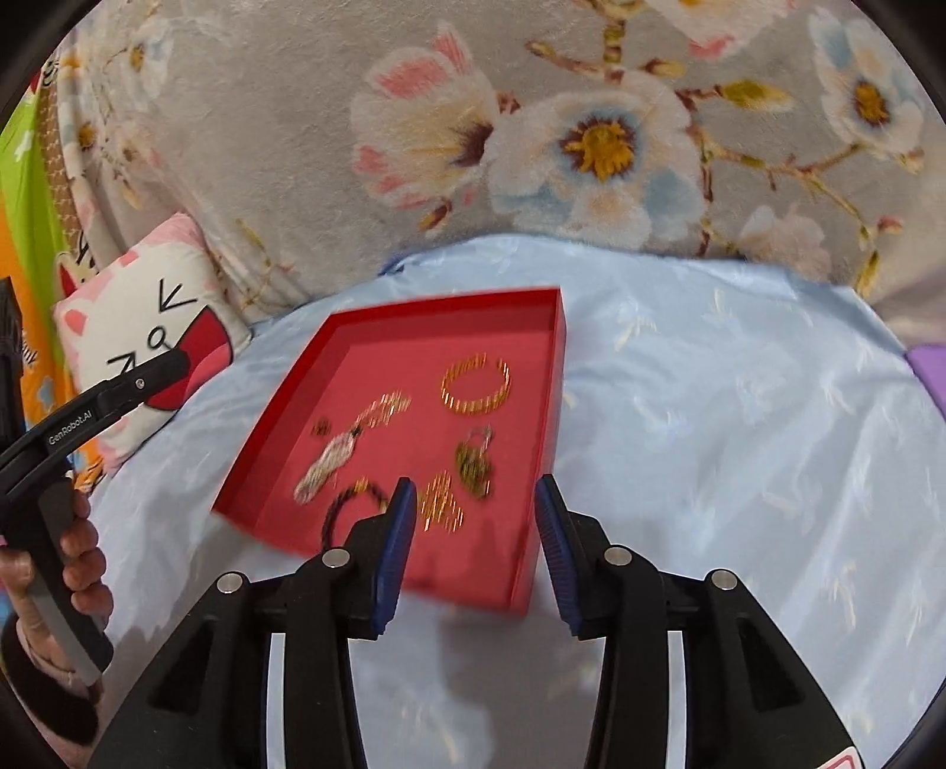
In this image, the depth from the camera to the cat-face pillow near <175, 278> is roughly 42.7 cm.
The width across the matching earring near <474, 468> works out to 2.6 cm.
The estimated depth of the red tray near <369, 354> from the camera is 37.9 cm.
